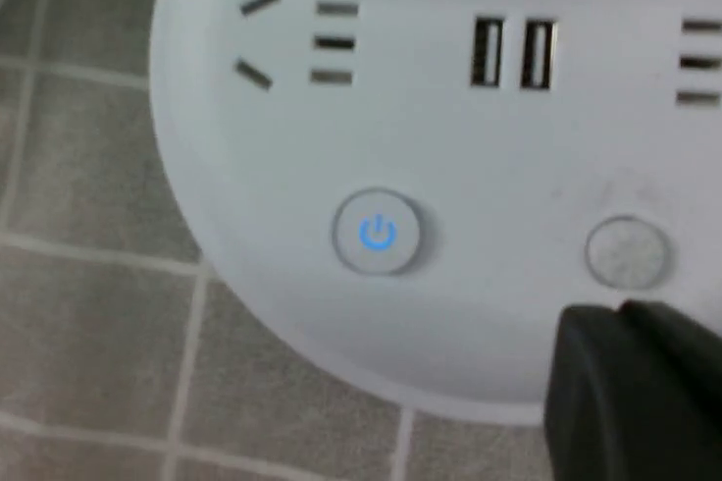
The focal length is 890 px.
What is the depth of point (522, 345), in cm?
15.4
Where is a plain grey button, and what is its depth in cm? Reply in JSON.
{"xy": [629, 252], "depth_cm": 15.2}
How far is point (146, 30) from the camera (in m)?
0.191
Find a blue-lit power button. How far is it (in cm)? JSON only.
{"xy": [378, 233], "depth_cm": 15.6}
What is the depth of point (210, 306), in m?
0.189
